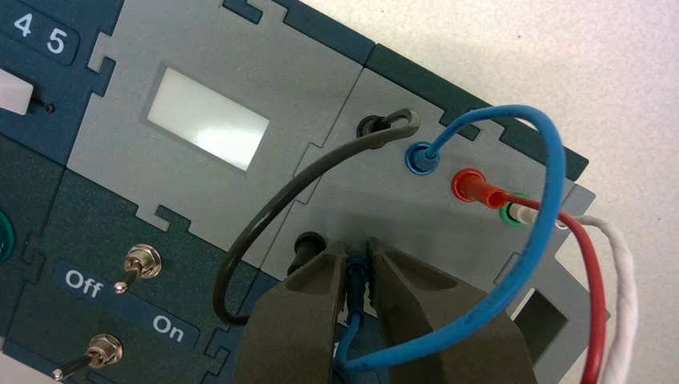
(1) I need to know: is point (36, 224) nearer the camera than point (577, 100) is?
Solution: Yes
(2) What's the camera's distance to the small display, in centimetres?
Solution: 14.4
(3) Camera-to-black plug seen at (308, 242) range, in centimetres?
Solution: 14.2
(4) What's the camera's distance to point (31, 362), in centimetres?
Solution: 17.3
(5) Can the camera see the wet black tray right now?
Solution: No
